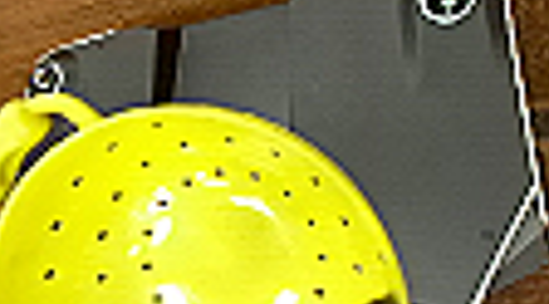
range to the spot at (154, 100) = 607 millimeters.
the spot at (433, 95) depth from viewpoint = 416 millimeters.
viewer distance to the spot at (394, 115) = 429 millimeters.
